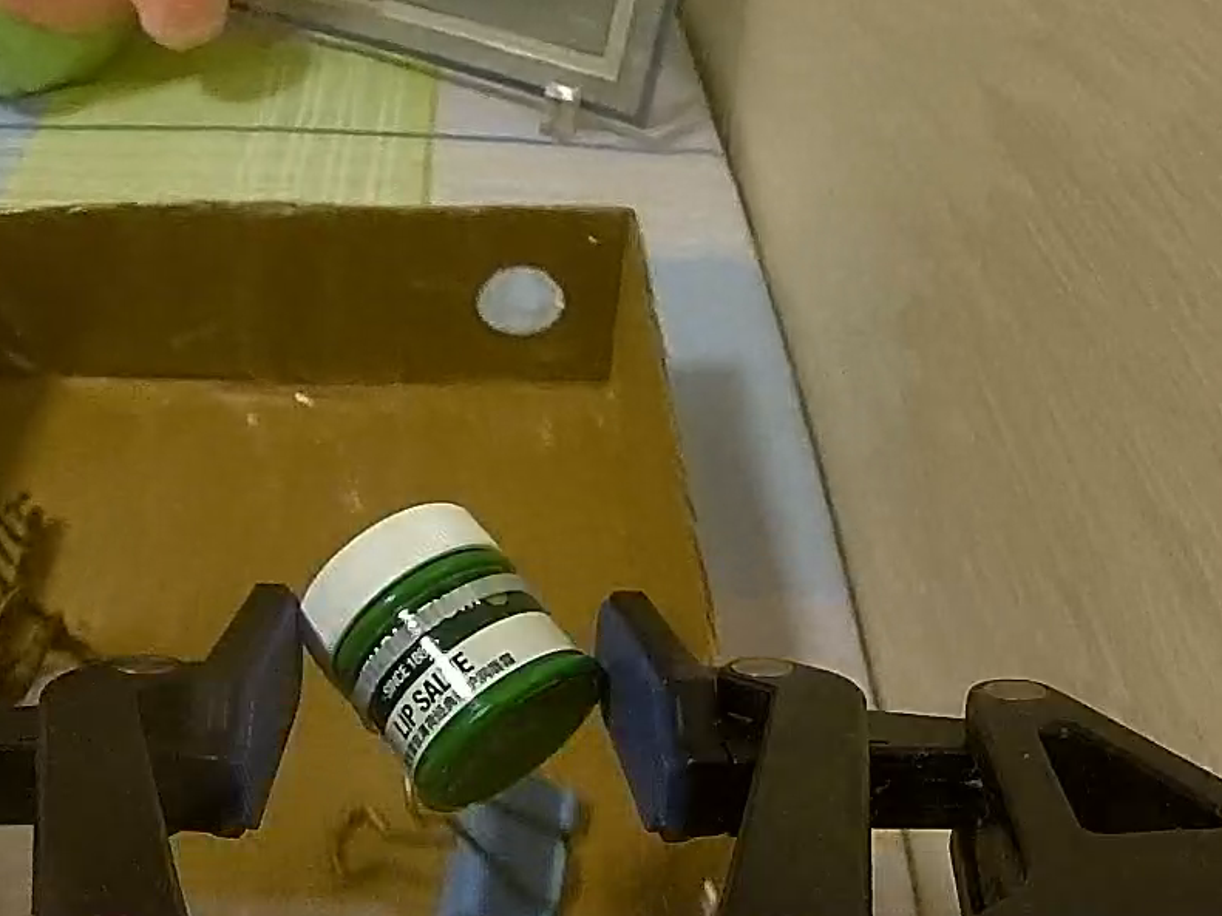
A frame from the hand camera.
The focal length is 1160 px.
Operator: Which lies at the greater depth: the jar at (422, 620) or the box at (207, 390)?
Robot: The box.
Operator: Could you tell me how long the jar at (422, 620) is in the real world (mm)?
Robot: Roughly 35 millimetres.
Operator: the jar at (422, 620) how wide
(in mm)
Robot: Roughly 24 millimetres.
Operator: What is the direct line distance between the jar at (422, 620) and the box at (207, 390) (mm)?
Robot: Roughly 231 millimetres.
